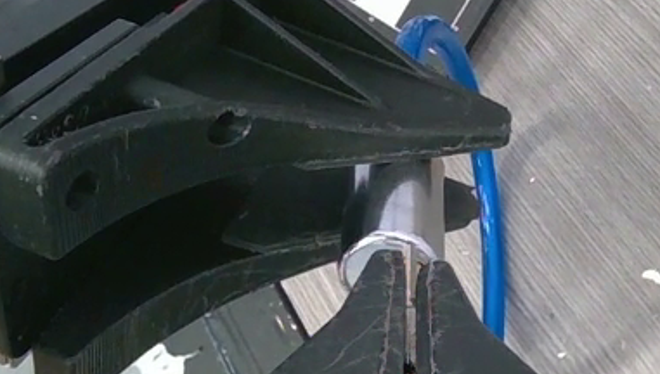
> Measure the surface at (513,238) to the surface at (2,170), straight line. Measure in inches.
12.4 inches
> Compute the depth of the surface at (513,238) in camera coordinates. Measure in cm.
40.4 centimetres
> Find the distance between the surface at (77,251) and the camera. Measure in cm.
17.3 centimetres
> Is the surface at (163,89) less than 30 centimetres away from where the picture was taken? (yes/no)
yes
